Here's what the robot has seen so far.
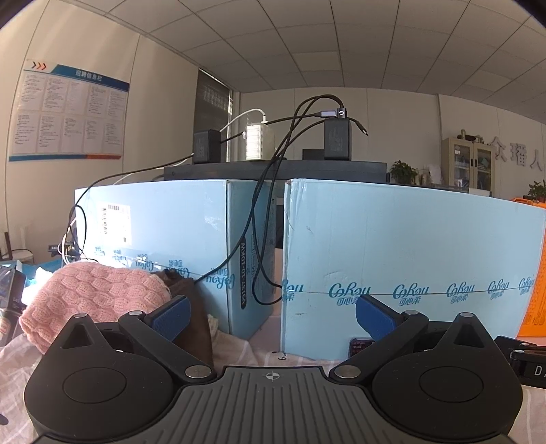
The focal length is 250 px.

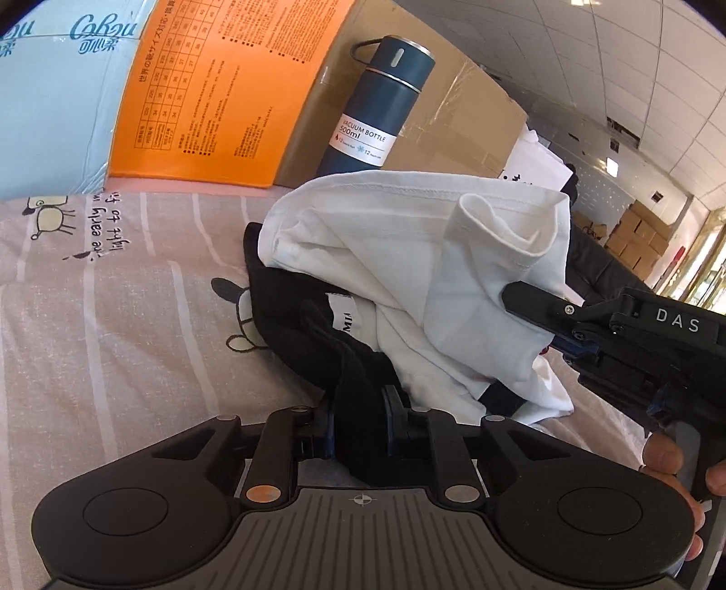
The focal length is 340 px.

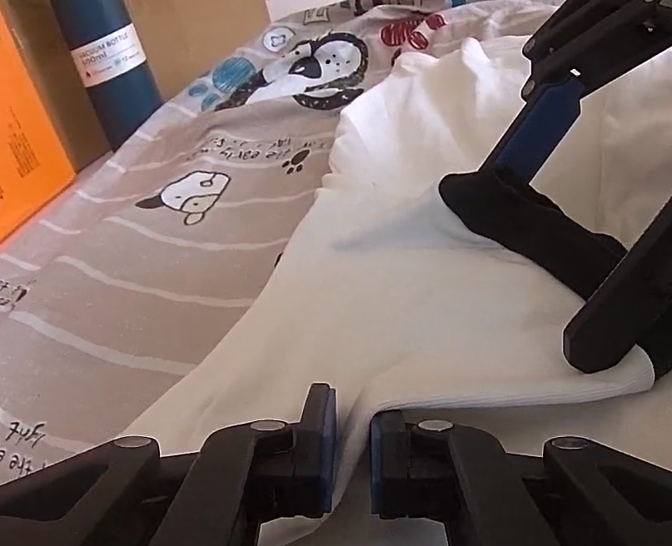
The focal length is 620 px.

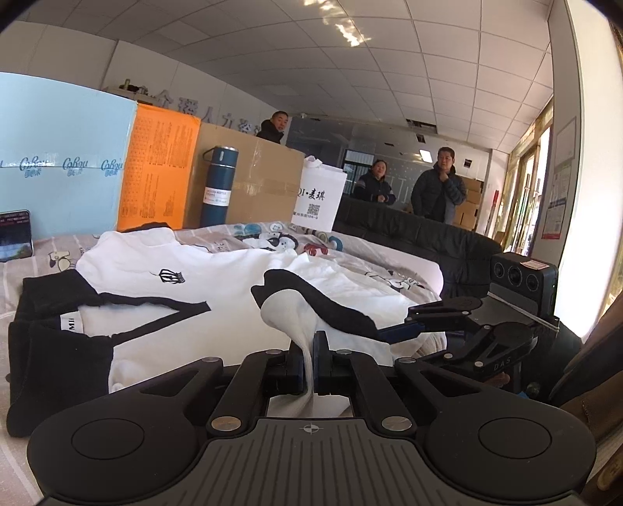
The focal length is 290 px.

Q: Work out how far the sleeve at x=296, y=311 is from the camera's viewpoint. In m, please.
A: roughly 0.15 metres
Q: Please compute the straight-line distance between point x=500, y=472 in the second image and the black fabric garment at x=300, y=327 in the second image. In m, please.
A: roughly 0.11 metres
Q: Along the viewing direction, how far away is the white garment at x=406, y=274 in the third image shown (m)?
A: roughly 0.20 metres
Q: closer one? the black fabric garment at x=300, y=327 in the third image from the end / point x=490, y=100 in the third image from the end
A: the black fabric garment at x=300, y=327 in the third image from the end
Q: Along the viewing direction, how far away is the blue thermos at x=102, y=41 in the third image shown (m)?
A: roughly 0.52 metres
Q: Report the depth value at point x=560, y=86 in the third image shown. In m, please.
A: roughly 0.21 metres
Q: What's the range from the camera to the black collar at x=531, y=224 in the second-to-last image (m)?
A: roughly 0.19 metres
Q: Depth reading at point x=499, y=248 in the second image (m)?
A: roughly 0.13 metres
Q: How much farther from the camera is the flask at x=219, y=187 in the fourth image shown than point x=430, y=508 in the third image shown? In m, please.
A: 0.57 metres
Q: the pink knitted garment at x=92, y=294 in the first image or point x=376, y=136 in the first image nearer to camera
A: the pink knitted garment at x=92, y=294 in the first image
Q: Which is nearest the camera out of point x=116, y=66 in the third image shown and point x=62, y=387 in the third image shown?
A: point x=62, y=387 in the third image shown
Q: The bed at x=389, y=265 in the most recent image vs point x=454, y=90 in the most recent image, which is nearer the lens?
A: the bed at x=389, y=265 in the most recent image
